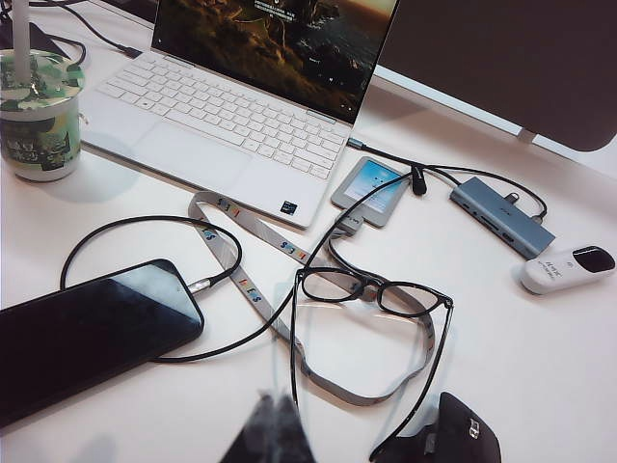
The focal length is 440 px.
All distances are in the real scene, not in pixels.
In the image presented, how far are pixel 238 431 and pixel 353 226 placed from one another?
0.745ft

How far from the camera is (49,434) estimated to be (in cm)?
27.9

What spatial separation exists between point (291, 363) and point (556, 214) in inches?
16.92

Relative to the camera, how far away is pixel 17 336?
1.000 ft

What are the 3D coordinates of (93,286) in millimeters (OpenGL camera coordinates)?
(-171, -44, -342)

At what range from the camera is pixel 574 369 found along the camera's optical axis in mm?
413

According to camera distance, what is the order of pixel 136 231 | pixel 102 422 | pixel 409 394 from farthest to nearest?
pixel 136 231 → pixel 409 394 → pixel 102 422

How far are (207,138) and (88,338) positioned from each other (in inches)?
10.34

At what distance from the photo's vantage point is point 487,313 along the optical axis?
17.12 inches

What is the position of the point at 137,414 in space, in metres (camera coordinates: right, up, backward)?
(-0.120, -0.125, -0.300)

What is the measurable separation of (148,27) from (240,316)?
501mm

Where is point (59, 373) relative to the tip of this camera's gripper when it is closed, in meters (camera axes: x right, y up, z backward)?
(-0.162, -0.059, -0.200)

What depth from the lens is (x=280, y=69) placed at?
582mm

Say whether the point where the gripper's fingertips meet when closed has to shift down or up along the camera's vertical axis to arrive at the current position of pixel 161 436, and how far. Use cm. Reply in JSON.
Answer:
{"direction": "down", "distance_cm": 10.1}

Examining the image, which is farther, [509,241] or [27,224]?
[509,241]

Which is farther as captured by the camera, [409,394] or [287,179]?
[287,179]

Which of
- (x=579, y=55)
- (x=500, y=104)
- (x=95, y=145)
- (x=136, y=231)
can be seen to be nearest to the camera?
(x=136, y=231)

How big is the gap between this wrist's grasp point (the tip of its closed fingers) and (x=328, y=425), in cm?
25.4

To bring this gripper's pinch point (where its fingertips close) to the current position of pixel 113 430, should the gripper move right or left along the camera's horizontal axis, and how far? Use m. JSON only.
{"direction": "left", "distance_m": 0.123}

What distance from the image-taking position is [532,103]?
64.0 cm

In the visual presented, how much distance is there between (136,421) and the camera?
0.974 feet

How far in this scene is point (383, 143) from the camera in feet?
1.95

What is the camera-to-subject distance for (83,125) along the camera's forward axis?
468 mm

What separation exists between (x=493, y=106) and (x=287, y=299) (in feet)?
1.60

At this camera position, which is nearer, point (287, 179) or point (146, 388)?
point (146, 388)

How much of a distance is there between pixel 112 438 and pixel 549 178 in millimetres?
620

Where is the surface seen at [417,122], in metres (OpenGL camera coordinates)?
(0.154, 0.160, -0.654)
